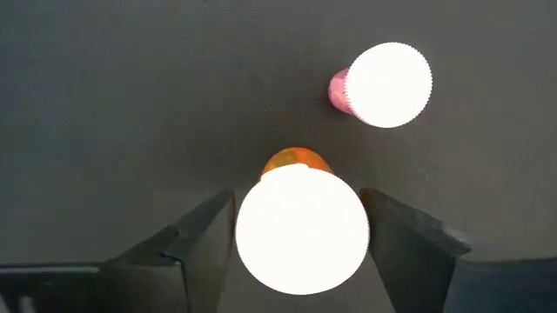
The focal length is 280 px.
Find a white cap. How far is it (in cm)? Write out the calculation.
Pixel: (389, 82)
Edges: (345, 85), (432, 85)
Size in the image = 432 - 345 = 87 px
Actual size ≈ 3.0 cm
Distance from the camera = focal length × actual size / size in the image = 280 × 3.0 / 87 = 9.7 cm
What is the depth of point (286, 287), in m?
0.092
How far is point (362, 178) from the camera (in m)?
0.158
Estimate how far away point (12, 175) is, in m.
0.174
